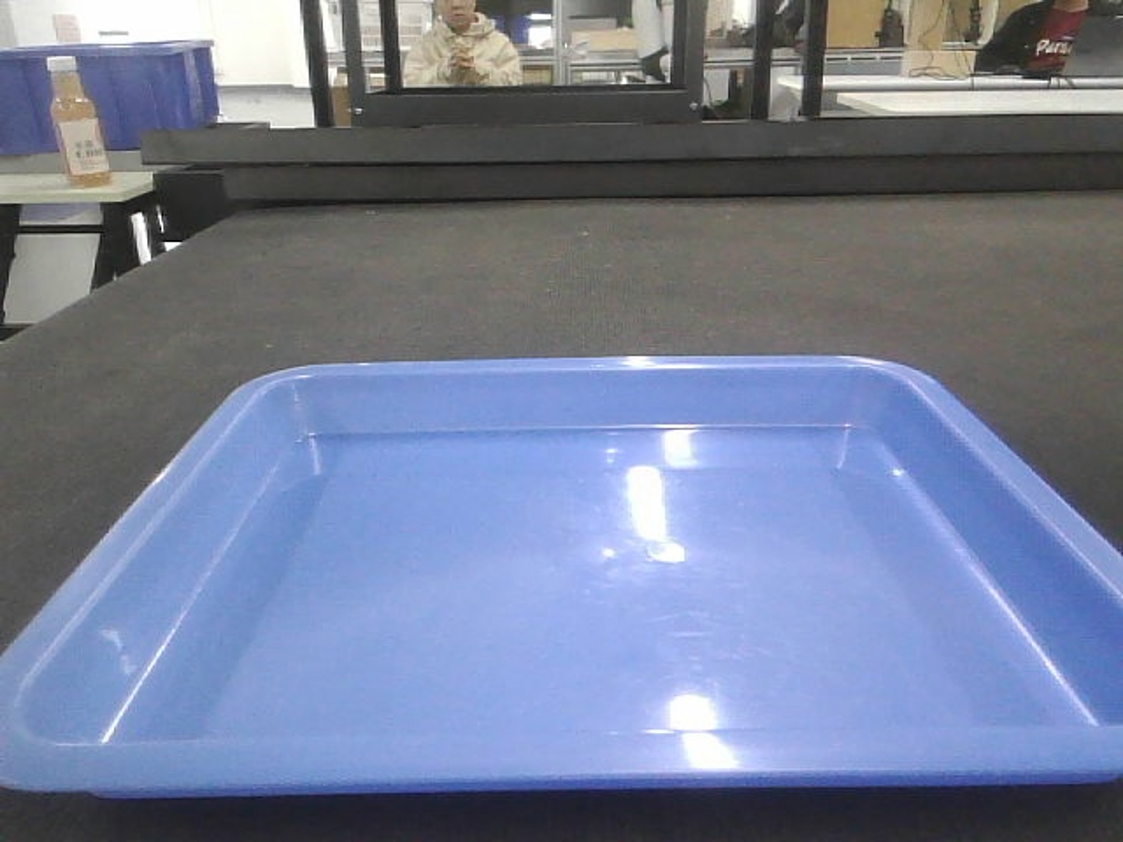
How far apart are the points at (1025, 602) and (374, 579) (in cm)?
22.7
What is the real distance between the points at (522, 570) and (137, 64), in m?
1.532
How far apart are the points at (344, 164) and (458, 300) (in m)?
0.424
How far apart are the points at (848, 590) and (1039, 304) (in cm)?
41.3
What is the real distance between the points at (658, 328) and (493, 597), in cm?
31.1
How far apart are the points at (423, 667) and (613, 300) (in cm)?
41.3
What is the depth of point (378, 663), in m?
0.275
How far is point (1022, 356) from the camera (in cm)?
52.5
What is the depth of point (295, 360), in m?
0.540
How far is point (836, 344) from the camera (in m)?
0.549
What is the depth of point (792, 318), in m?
0.594
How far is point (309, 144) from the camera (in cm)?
98.2
